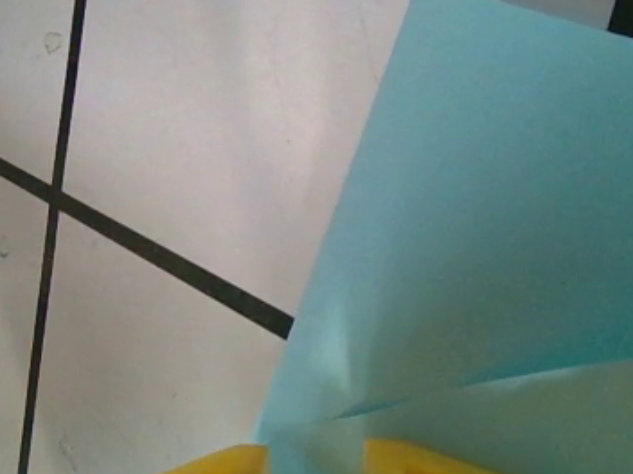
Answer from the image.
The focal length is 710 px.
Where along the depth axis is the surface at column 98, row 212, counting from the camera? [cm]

13.4 centimetres

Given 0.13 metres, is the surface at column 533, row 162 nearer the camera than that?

yes

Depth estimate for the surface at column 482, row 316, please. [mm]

84 millimetres

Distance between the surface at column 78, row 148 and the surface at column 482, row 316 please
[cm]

8.8 centimetres

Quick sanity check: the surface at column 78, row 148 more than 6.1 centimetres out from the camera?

yes

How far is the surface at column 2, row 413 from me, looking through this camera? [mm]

164 millimetres

